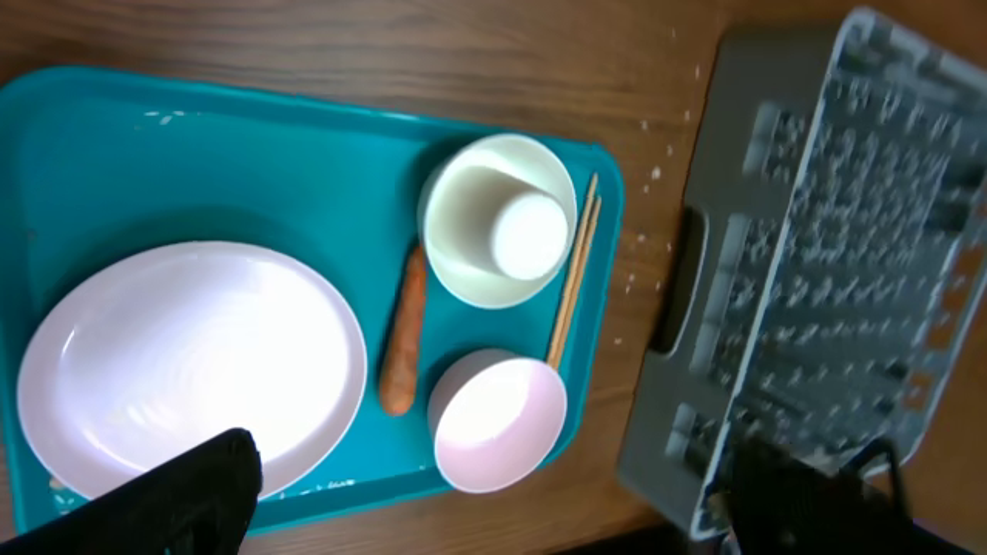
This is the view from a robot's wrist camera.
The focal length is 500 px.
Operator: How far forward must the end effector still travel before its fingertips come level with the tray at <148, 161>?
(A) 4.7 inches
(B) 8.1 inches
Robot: B
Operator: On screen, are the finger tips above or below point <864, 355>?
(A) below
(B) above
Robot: A
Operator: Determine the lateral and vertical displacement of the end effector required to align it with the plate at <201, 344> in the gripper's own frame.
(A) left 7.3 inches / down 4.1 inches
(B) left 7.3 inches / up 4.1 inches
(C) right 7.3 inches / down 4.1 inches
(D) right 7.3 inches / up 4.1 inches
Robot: A
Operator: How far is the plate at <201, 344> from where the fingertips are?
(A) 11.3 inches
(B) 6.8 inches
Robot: A
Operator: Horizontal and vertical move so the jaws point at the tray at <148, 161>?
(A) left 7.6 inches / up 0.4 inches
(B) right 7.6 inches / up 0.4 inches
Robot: A
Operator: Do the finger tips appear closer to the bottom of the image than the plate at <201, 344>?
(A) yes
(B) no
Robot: A
